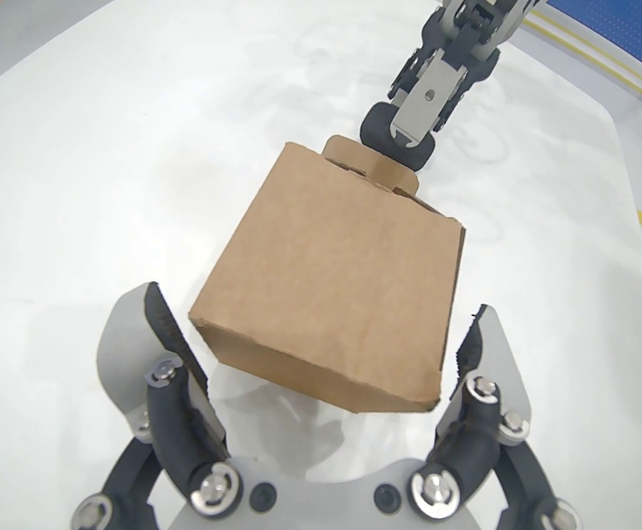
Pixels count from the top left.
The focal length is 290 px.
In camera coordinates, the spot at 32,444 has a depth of 11 centimeters.
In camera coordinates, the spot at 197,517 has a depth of 5 centimeters.
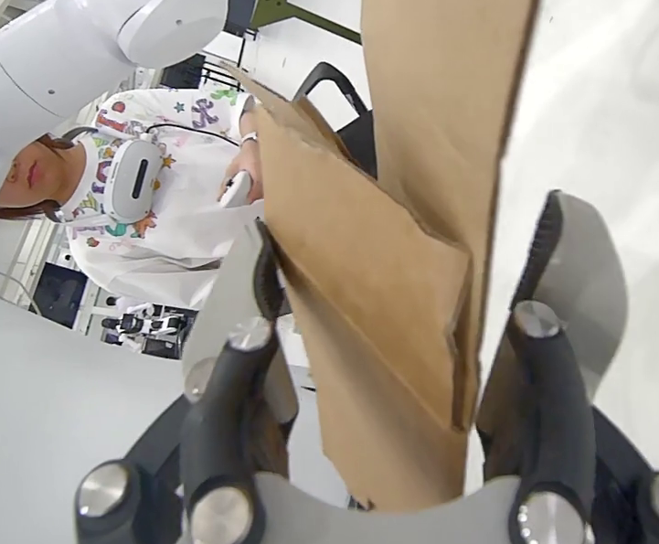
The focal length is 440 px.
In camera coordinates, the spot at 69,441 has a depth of 39 centimeters.
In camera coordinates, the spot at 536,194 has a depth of 31 centimeters.
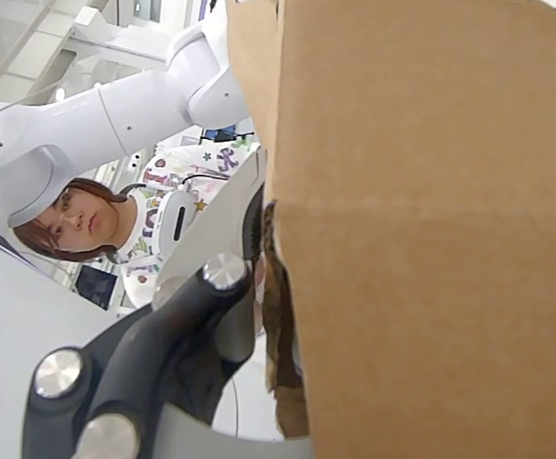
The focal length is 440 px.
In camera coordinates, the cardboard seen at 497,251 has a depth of 6 centimeters.
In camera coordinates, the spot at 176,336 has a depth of 8 centimeters.
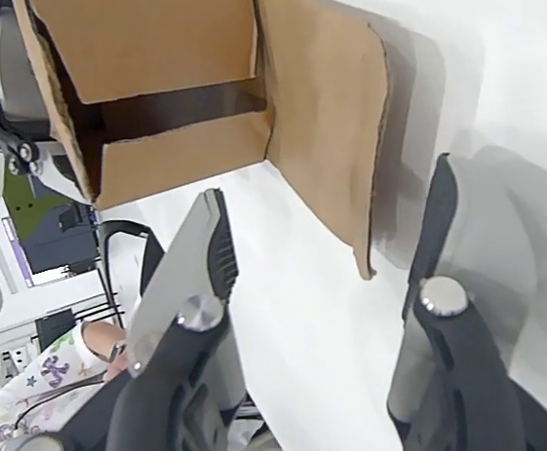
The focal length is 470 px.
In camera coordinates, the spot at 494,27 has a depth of 9 centimeters.
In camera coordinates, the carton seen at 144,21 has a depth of 16 centimeters.
